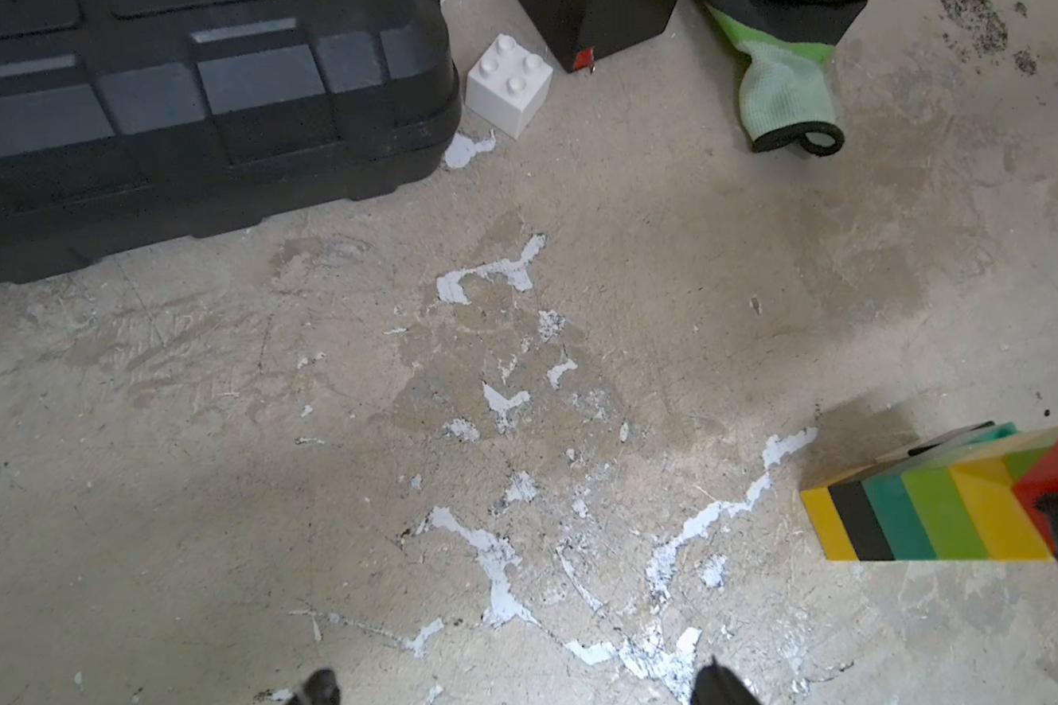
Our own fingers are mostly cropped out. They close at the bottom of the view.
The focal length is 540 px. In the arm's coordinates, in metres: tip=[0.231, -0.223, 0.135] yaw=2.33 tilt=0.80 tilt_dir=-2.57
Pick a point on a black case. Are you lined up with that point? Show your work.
Black case: pixel (59, 95)
Going straight down, the gripper lands at: (470, 635)
Gap right in the picture: about -0.134 m
Gap up in the picture: about 0.149 m
Picture right, in the arm's axes = (cos(yaw), sin(yaw)) = (cos(2.33), sin(2.33)) = (-0.688, 0.725)
Picture up, in the arm's axes = (-sin(yaw), cos(yaw)) = (-0.725, -0.688)
Move = gap right * picture right + gap up * picture up = -0.134 * (-0.688, 0.725) + 0.149 * (-0.725, -0.688) = (-0.016, -0.200) m
New position = tip + move = (0.231, -0.223) + (-0.016, -0.200) = (0.215, -0.423) m
Length of the move = sqrt((-0.016)^2 + (-0.200)^2) = 0.201 m
Lined up (within 0.02 m)? 0.201 >= 0.02, so no
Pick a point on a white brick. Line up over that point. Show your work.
White brick: pixel (509, 95)
Going straight down, the gripper lands at: (470, 635)
Gap right in the picture: about 0.010 m
Gap up in the picture: about 0.231 m
Picture right, in the arm's axes = (cos(yaw), sin(yaw)) = (cos(2.33), sin(2.33)) = (-0.688, 0.725)
Picture up, in the arm's axes = (-sin(yaw), cos(yaw)) = (-0.725, -0.688)
Move = gap right * picture right + gap up * picture up = 0.010 * (-0.688, 0.725) + 0.231 * (-0.725, -0.688) = (-0.174, -0.152) m
New position = tip + move = (0.231, -0.223) + (-0.174, -0.152) = (0.057, -0.375) m
Length of the move = sqrt((-0.174)^2 + (-0.152)^2) = 0.231 m
Already lined up (within 0.02 m)? 0.231 >= 0.02, so no
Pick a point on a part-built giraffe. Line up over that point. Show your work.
Part-built giraffe: pixel (927, 519)
Going straight down, the gripper lands at: (470, 635)
Gap right in the picture: about 0.159 m
Gap up in the picture: about 0.038 m
Picture right, in the arm's axes = (cos(yaw), sin(yaw)) = (cos(2.33), sin(2.33)) = (-0.688, 0.725)
Picture up, in the arm's axes = (-sin(yaw), cos(yaw)) = (-0.725, -0.688)
Move = gap right * picture right + gap up * picture up = 0.159 * (-0.688, 0.725) + 0.038 * (-0.725, -0.688) = (-0.137, 0.089) m
New position = tip + move = (0.231, -0.223) + (-0.137, 0.089) = (0.094, -0.134) m
Length of the move = sqrt((-0.137)^2 + 0.089^2) = 0.163 m
Already lined up (within 0.02 m)? 0.163 >= 0.02, so no
